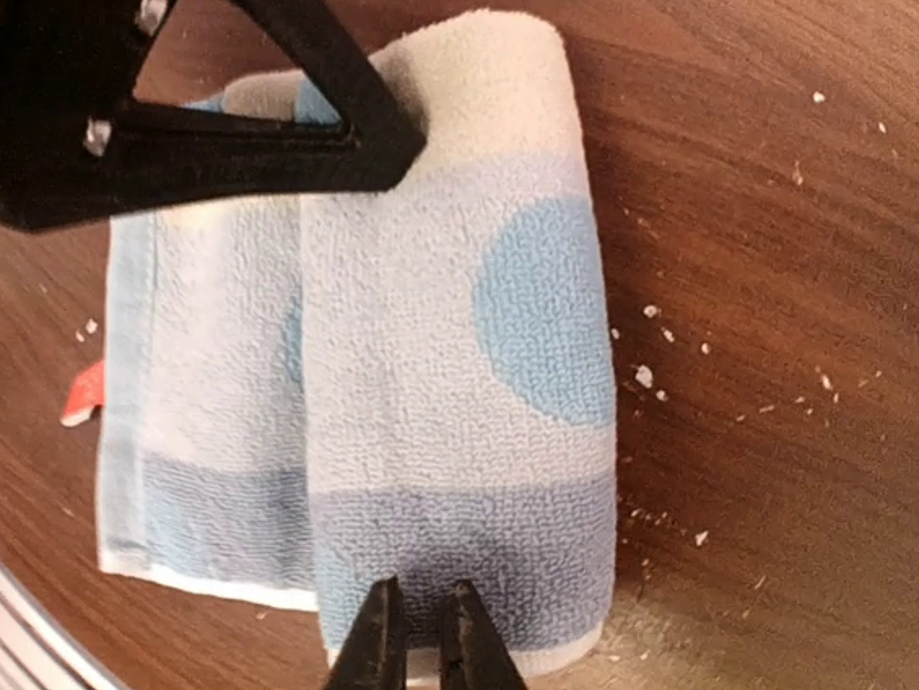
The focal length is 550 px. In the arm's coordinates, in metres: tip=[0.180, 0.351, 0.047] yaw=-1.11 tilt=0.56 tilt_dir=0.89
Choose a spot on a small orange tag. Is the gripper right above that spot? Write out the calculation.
Small orange tag: at (87, 391)
Spot straight below the gripper: (427, 597)
Offset right in the picture ≈ -0.127 m
Offset up in the picture ≈ 0.035 m
Picture right, in the arm's axes = (cos(yaw), sin(yaw)) = (cos(-1.11), sin(-1.11)) = (0.445, -0.896)
Picture up, in the arm's axes = (-sin(yaw), cos(yaw)) = (0.896, 0.445)
Move = offset right * picture right + offset up * picture up = -0.127 * (0.445, -0.896) + 0.035 * (0.896, 0.445) = (-0.025, 0.129) m
Target = tip + move = (0.180, 0.351) + (-0.025, 0.129) = (0.155, 0.480) m
Distance to move = sqrt((-0.025)^2 + 0.129^2) = 0.131 m
Lined up (within 0.02 m)? 0.131 >= 0.02, so no
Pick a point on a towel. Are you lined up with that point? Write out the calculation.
Towel: at (361, 393)
Spot straight below the gripper: (427, 597)
Offset right in the picture ≈ -0.014 m
Offset up in the picture ≈ 0.039 m
Picture right, in the arm's axes = (cos(yaw), sin(yaw)) = (cos(-1.11), sin(-1.11)) = (0.445, -0.896)
Picture up, in the arm's axes = (-sin(yaw), cos(yaw)) = (0.896, 0.445)
Move = offset right * picture right + offset up * picture up = -0.014 * (0.445, -0.896) + 0.039 * (0.896, 0.445) = (0.029, 0.030) m
Target = tip + move = (0.180, 0.351) + (0.029, 0.030) = (0.209, 0.381) m
Distance to move = sqrt(0.029^2 + 0.030^2) = 0.042 m
Lined up (within 0.02 m)? 0.042 >= 0.02, so no
